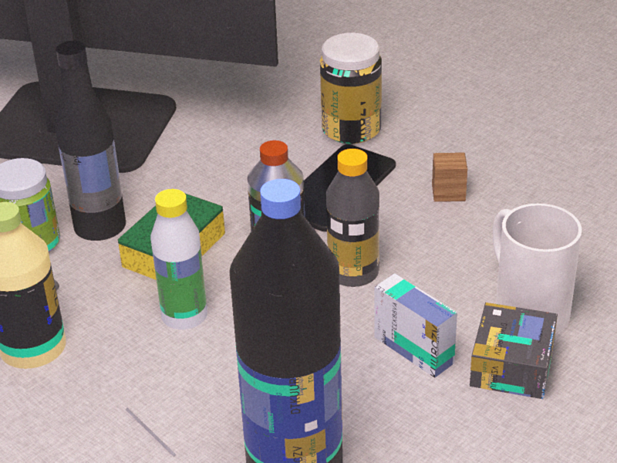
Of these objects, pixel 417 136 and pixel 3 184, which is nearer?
pixel 3 184

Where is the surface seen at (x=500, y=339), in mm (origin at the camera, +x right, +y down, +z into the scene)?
(184, 104, 1203)

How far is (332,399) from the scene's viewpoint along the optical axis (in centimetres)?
105.2

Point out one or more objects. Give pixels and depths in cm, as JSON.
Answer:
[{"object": "bottle", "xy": [178, 262], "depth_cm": 123.5}]

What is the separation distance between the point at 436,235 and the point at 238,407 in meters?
0.334

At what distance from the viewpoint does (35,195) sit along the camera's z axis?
52.92 inches

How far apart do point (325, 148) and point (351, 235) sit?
274 mm

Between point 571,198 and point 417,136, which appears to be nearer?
point 571,198

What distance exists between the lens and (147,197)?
4.836ft

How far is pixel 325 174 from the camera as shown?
148.7 cm

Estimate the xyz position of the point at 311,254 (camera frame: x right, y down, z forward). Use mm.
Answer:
(3, 18, 965)

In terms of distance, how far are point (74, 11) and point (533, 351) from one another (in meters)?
0.676

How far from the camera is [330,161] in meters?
1.507

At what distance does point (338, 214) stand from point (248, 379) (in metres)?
0.297

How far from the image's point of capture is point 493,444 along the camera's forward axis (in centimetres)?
115.4

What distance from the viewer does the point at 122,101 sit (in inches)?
63.97

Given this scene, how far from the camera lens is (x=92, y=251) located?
4.578ft

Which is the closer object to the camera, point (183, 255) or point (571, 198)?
point (183, 255)
